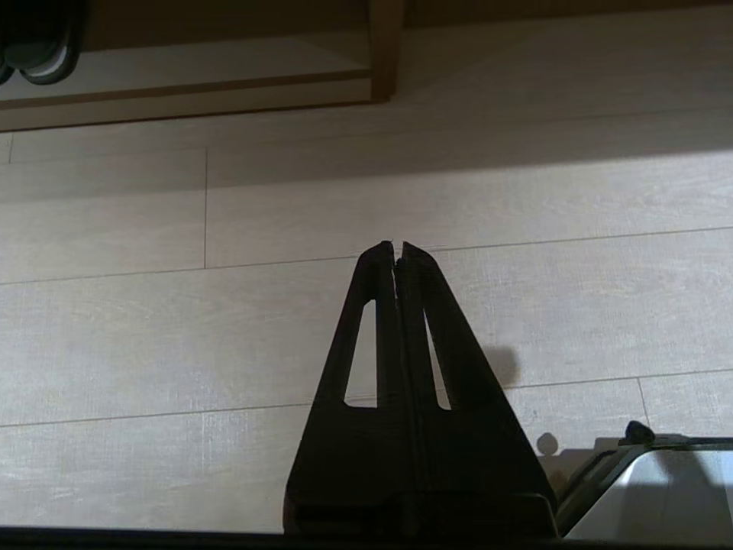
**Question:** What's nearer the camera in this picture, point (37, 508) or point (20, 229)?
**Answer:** Pretty sure it's point (37, 508).

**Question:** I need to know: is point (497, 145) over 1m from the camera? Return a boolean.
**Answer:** false

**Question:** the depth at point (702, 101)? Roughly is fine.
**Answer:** About 0.77m.

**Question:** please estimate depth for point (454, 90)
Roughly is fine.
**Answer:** Maybe 0.78m.

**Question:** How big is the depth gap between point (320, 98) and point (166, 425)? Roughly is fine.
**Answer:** Approximately 0.12m.

